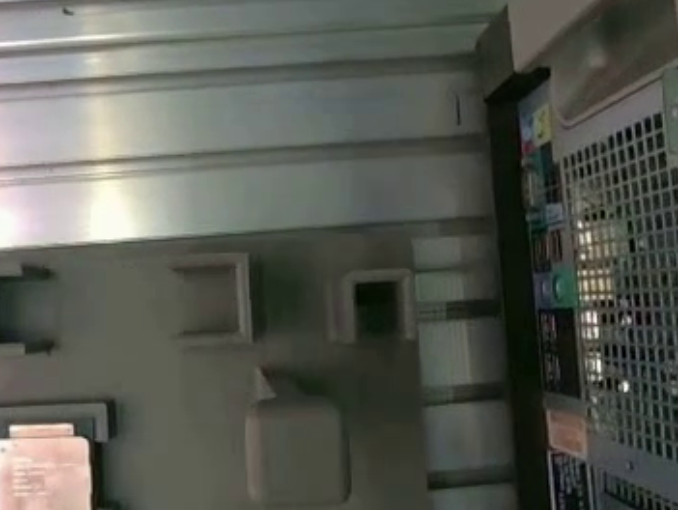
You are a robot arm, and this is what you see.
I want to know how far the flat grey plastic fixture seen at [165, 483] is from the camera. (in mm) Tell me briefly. Estimated at 340 millimeters.
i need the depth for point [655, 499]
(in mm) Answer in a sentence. That's 269 millimeters.
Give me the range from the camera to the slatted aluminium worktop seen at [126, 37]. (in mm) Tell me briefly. Depth: 360 millimeters.
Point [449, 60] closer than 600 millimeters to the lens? Yes
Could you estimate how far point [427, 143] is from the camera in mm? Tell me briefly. Around 374 millimeters.
